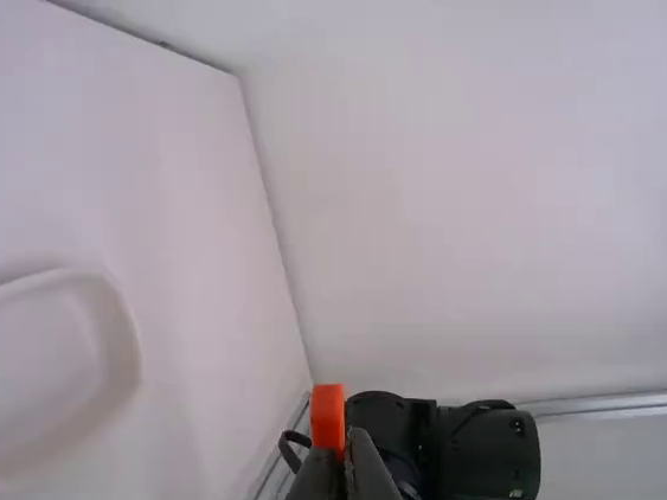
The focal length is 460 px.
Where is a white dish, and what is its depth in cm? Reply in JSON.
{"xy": [45, 356], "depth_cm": 40.0}
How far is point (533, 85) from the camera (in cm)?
79.3
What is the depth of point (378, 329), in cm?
99.7
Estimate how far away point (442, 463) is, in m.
0.279
